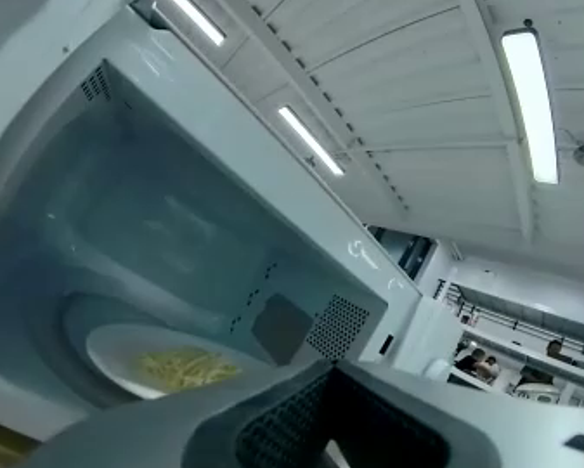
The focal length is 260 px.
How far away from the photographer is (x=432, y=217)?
2.967m

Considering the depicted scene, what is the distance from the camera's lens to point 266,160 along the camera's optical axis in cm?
11.6

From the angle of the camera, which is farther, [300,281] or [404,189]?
[404,189]

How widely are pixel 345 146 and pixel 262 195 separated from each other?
270.5 cm

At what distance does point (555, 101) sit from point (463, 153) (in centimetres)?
87.4

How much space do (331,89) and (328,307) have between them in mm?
2445

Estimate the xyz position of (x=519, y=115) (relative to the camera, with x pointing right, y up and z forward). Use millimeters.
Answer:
(1283, 708, 1103)

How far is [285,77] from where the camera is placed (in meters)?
2.237

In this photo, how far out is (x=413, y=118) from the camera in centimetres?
189.8

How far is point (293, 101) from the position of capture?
261.7 cm

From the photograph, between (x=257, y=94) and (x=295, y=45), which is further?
(x=257, y=94)

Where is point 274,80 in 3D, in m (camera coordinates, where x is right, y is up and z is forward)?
(-0.212, 1.573, 2.502)

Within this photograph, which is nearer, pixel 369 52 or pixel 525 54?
pixel 525 54

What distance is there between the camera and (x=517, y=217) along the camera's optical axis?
1.926 m

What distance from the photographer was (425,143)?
2035mm

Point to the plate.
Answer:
(168, 364)

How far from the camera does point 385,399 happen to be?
2.77 inches

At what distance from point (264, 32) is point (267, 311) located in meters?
2.443
